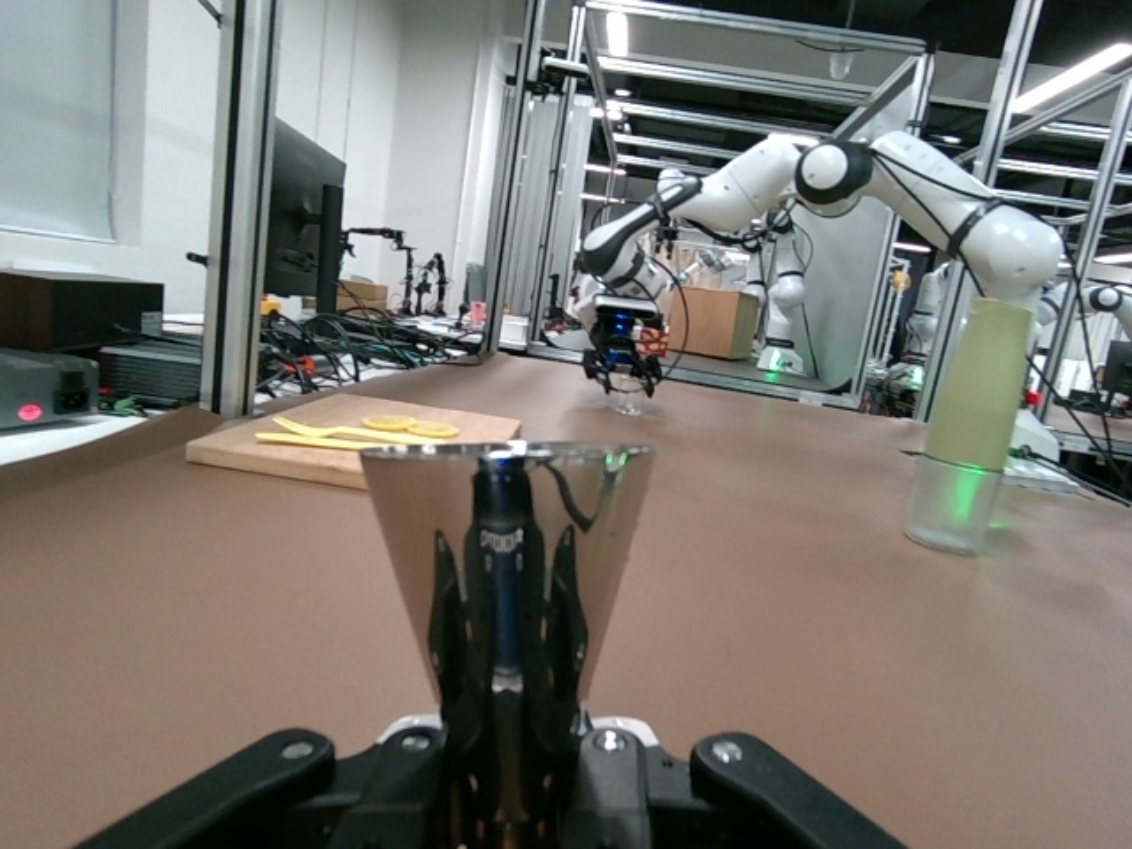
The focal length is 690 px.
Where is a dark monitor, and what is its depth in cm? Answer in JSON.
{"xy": [308, 175], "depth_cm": 138.8}
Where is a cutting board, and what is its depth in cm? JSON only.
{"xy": [230, 450], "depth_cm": 56.2}
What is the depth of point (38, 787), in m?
0.219
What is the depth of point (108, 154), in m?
2.838
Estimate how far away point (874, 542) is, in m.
0.633
